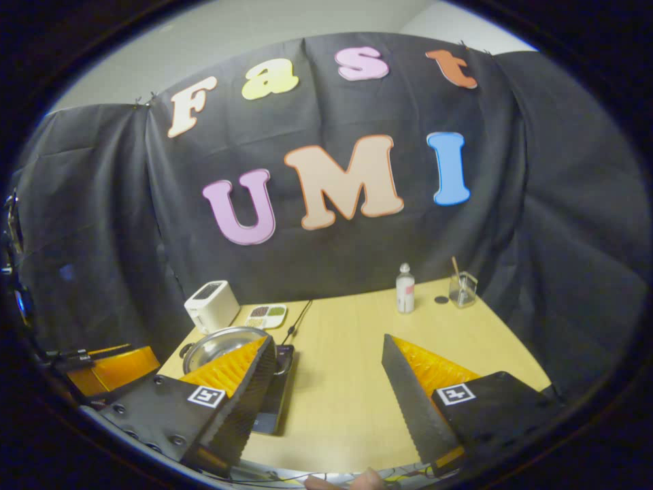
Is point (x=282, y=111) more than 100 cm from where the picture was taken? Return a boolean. False
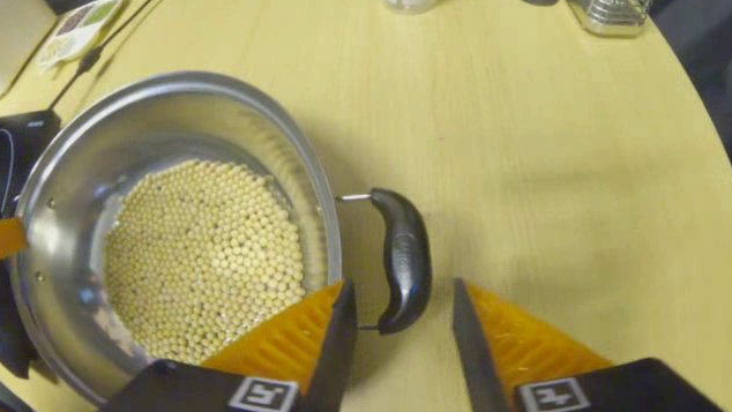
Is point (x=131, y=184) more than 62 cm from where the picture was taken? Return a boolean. False
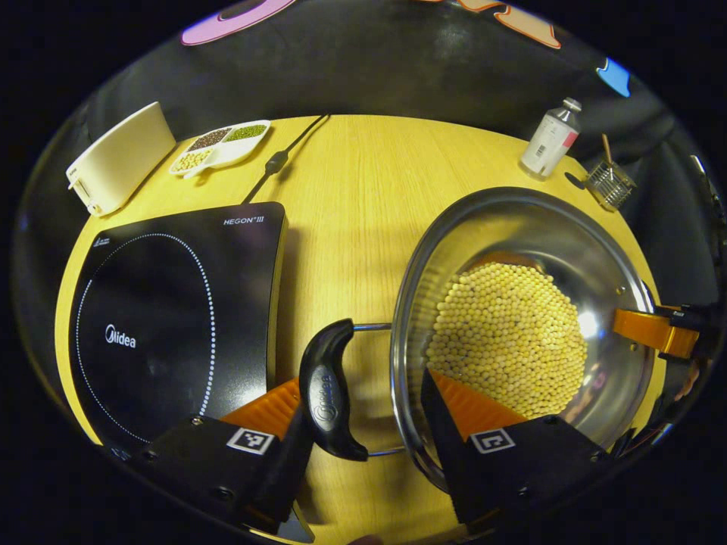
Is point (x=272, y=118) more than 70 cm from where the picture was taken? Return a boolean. False
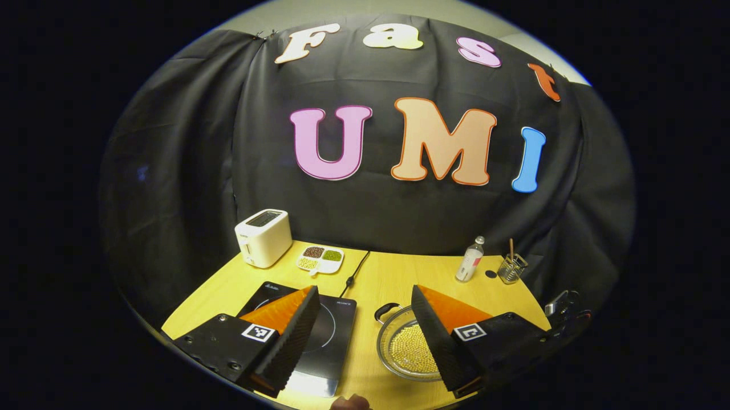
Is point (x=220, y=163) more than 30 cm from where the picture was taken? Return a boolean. True
